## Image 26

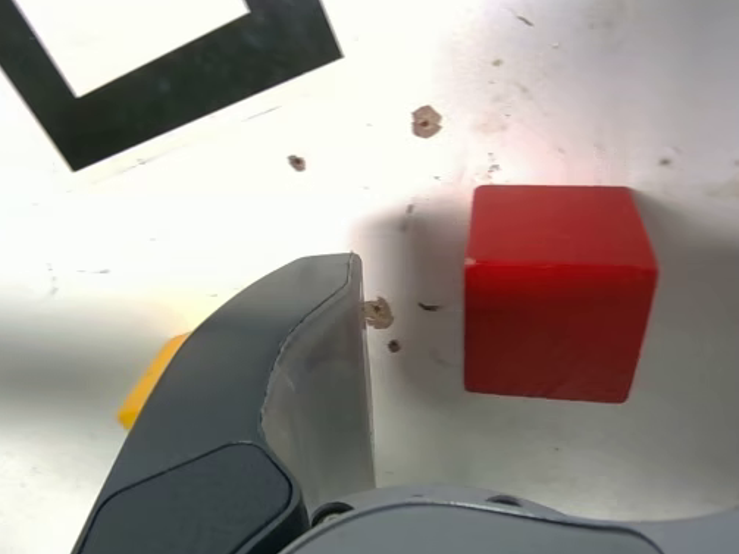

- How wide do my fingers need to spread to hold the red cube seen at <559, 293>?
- Around 3.9 centimetres
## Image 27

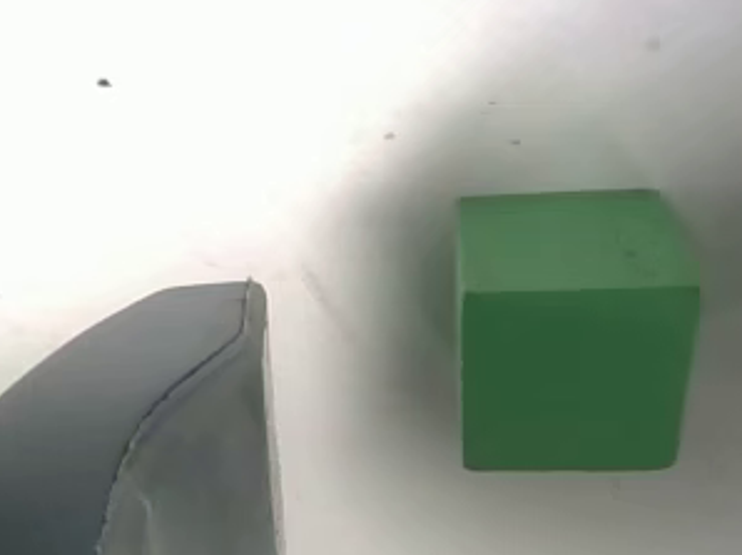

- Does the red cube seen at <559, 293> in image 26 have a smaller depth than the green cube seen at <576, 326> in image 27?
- Yes
